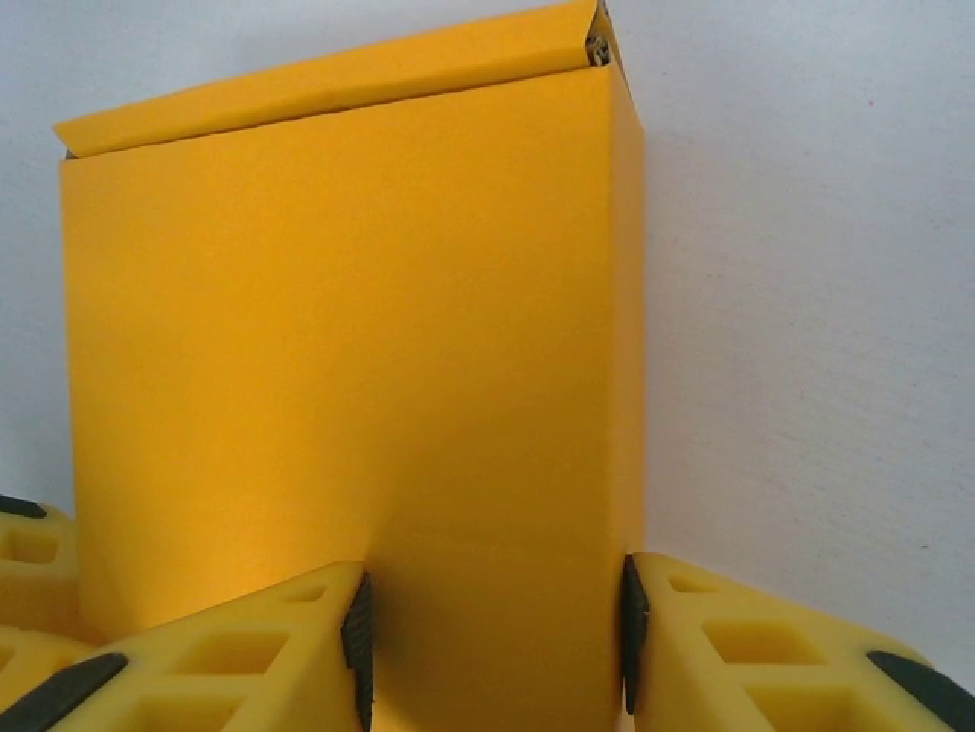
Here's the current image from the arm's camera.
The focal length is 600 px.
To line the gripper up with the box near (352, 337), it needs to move 2.1 centimeters to the left.
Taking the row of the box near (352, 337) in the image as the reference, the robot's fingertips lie below it.
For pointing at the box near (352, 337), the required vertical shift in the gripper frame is up.
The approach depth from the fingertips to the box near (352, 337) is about 1.1 centimeters.
